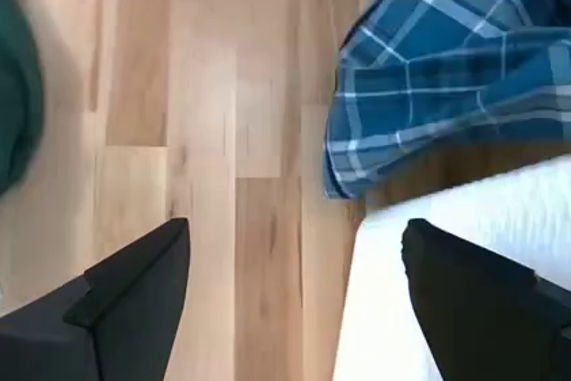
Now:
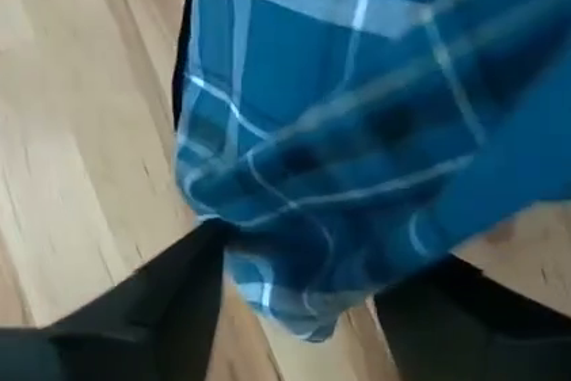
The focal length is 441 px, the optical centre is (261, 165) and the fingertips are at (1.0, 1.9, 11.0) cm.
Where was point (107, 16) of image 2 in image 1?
out of view
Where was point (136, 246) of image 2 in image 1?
[247, 125]
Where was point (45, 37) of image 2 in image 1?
out of view
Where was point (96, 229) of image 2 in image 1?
[228, 106]
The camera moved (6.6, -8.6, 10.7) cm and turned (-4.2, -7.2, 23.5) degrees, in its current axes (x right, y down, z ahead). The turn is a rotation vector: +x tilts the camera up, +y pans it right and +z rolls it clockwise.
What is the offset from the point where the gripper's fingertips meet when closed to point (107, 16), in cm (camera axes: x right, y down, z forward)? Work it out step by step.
Match in image 1: out of view, so can't triangulate
Depth ≈ 19.5 cm
Right of the camera = (x - centre x) × depth / focal length = (107 - 261) × 19.5 / 441 = -6.8 cm
Down from the camera = (y - centre y) × depth / focal length = (16 - 165) × 19.5 / 441 = -6.6 cm
From the fingertips = (right, down, depth) - fingertips = (-6.8, -6.6, 19.5) - (1.0, 1.9, 11.0) = (-7.8, -8.5, 8.5) cm
Between the fingers? no
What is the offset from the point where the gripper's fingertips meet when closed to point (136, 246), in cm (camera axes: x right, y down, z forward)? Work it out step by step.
Match in image 1: (247, 125)
Lens distortion: small
Without the rotation = (247, 125) rotated by (4.2, 7.2, -23.5) degrees = (280, 91)
Shift in y = 91 - 246 = -155 px
Pixels from centre = 91 - 165 = -74 px
Depth = (focal length × move down - pixels from centre × move ahead) / shift = (441 × (-8.6) - (-74) × 10.7) / (-155) = (-3792.6 - (-791.8)) / (-155) = -3000.8 / (-155) = 19.4 cm
Right of the camera = (x - centre x) × depth / focal length = (136 - 261) × 19.4 / 441 = -5.5 cm
Down from the camera = (y - centre y) × depth / focal length = (246 - 165) × 19.4 / 441 = 3.6 cm
From the fingertips = (right, down, depth) - fingertips = (-5.5, 3.6, 19.4) - (1.0, 1.9, 11.0) = (-6.5, 1.7, 8.4) cm
Between the fingers? no
